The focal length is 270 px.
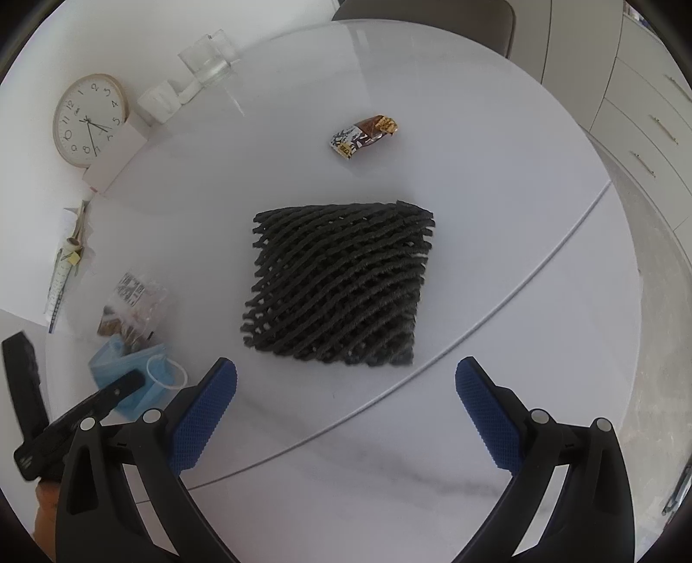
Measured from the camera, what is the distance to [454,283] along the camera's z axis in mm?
167

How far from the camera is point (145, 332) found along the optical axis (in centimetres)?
21.3

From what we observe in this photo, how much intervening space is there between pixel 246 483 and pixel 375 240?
0.210m

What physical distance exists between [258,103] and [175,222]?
21.0 cm

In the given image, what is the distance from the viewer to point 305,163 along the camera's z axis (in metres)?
0.238

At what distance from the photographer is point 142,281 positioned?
219mm

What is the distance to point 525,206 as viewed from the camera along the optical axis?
0.168 metres

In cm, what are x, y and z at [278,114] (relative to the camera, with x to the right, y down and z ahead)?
(-8.6, -22.0, 28.6)

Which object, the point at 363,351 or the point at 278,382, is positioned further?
the point at 278,382

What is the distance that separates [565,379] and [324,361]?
0.543 feet

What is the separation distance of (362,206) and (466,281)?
0.283 feet

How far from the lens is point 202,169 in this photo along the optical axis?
0.291m

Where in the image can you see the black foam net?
(337,281)

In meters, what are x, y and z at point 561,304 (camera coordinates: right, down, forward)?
(0.151, 0.013, 0.141)

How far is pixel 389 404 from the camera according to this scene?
0.509 ft

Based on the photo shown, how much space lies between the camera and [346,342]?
15.7cm

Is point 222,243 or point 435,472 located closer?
point 435,472

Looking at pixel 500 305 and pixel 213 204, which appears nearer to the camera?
pixel 500 305
